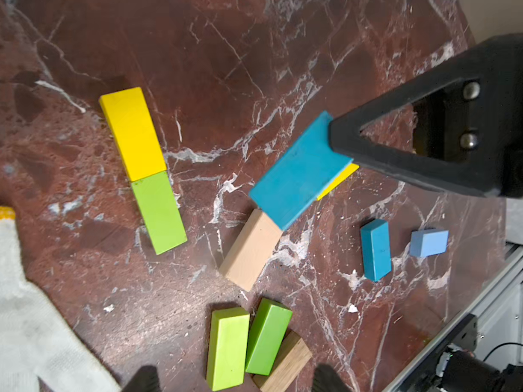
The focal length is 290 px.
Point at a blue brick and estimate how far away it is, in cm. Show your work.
Location: (376, 230)
Edge pixels: (373, 220), (378, 279)
Apparent size = sqrt((378 - 373)^2 + (279 - 220)^2) = 59 px
Actual size ≈ 6.4 cm
Depth = focal length * actual size / apparent size = 290 * 6.4 / 59 = 31.5 cm
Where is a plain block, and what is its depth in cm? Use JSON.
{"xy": [273, 317], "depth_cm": 25.7}
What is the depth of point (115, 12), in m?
0.176
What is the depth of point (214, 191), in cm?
22.7
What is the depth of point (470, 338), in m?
0.490
